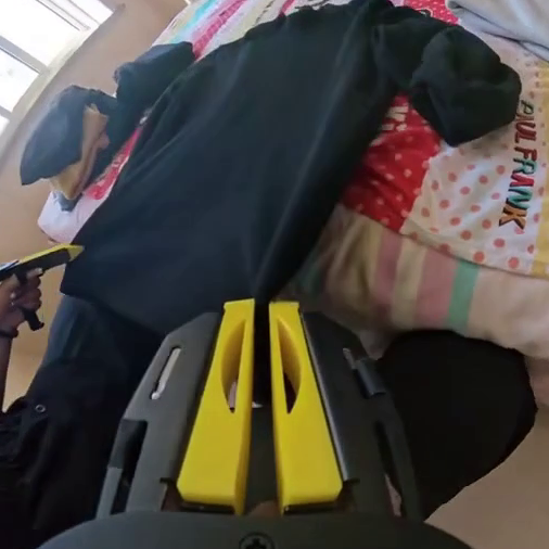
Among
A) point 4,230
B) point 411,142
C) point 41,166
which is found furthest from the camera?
point 4,230

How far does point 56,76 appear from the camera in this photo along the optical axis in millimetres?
1254

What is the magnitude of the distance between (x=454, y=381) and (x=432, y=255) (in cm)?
10.7

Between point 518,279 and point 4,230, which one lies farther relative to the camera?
point 4,230

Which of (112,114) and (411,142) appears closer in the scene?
(411,142)

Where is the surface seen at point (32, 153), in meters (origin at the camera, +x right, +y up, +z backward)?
(-0.642, 0.350, -0.634)

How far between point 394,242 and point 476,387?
0.142 metres

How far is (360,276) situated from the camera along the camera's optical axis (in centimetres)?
27.5

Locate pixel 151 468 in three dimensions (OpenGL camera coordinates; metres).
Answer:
(-0.027, -0.042, -0.055)

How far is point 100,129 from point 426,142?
0.762 meters

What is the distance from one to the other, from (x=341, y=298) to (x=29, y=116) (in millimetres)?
1894

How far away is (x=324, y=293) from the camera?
29.7 cm

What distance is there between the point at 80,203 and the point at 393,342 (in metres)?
0.829

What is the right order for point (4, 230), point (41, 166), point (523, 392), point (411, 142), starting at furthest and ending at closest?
point (4, 230)
point (41, 166)
point (411, 142)
point (523, 392)

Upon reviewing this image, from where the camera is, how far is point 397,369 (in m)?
0.258

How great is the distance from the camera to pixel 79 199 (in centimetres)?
73.3

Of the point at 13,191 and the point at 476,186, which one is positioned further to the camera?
the point at 13,191

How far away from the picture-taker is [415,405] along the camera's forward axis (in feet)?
0.759

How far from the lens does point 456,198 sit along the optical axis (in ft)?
0.766

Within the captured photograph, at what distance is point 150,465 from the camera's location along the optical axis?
5.6cm

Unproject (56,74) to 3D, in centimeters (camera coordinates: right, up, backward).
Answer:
(-118.3, 117.5, -125.0)

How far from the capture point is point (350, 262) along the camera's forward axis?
0.914 ft
